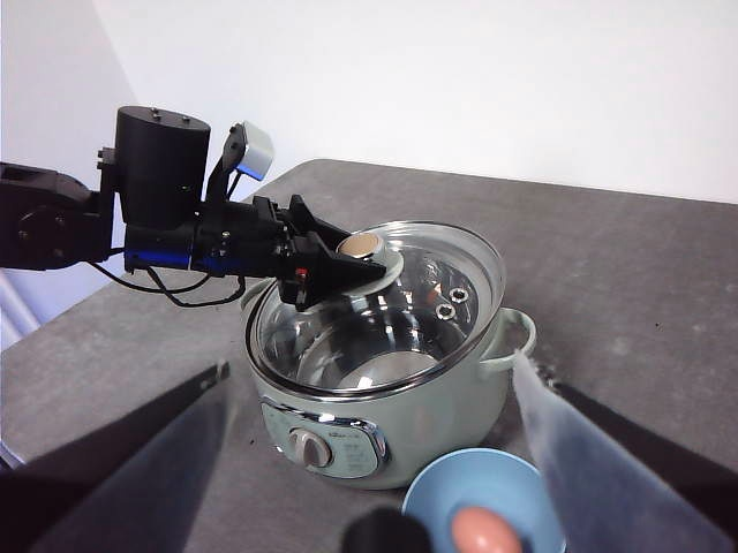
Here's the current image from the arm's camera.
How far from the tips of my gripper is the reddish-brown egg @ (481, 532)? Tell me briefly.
Roughly 31.5 cm.
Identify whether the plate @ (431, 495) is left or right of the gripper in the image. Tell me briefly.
The plate @ (431, 495)? right.
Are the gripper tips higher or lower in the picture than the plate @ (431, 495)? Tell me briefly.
In the picture, the gripper tips appear higher than the plate @ (431, 495).
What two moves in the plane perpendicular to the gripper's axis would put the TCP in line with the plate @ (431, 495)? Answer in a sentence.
The in-plane displacement from the gripper axis to the plate @ (431, 495) amounts to 4.4 cm to the right and 24.5 cm down.
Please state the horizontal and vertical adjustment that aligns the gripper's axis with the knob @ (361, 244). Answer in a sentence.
To center the knob @ (361, 244) on the tool axis, the gripper moves 1.4 cm to the left and 6.6 cm down.
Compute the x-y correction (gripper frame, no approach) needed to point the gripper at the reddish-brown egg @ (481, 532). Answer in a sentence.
You'd move 7.8 cm to the right and 24.8 cm down.
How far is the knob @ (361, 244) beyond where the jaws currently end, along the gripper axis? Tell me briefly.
Roughly 31.5 cm ahead of the tips.
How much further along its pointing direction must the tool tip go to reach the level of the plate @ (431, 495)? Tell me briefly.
Still 21.1 cm.
